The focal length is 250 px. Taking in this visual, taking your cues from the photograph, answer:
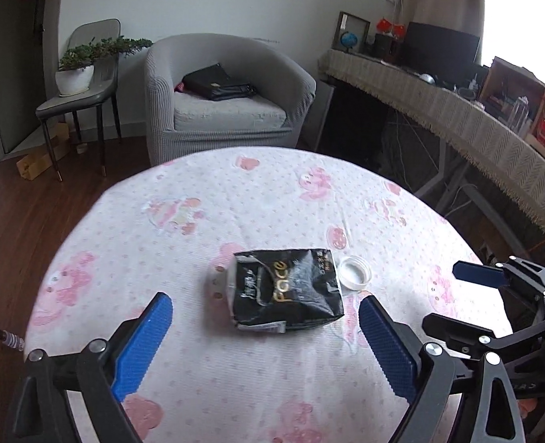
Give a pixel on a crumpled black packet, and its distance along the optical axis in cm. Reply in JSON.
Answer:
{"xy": [285, 286], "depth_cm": 15.1}

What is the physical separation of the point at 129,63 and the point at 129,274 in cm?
148.3

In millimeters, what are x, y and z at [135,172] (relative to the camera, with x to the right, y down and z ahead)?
(-687, -254, 1086)

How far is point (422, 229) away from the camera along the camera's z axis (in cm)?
27.2

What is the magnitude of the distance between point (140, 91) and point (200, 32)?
0.503m

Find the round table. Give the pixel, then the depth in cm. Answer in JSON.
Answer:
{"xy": [186, 382], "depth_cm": 11.5}

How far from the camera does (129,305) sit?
141 millimetres

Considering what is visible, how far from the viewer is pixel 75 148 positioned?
1.179 meters

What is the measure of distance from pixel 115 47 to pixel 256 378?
1414mm

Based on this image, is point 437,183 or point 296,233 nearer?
point 296,233

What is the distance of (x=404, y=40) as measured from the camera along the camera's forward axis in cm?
113.1

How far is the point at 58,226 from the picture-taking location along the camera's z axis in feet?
2.447

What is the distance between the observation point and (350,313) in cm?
17.1

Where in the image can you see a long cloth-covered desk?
(465, 123)

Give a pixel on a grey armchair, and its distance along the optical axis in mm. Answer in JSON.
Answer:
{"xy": [221, 95], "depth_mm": 973}

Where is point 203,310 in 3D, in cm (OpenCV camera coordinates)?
(-4.6, 6.0, 15.3)

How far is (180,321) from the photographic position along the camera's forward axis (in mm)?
143

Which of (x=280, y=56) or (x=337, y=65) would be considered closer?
(x=280, y=56)

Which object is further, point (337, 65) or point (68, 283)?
point (337, 65)

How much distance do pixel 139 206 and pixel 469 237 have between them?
1.209 m

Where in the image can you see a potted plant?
(78, 71)

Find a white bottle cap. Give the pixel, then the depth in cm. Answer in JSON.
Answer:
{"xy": [354, 270], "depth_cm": 20.2}

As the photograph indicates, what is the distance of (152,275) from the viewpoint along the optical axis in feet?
0.534
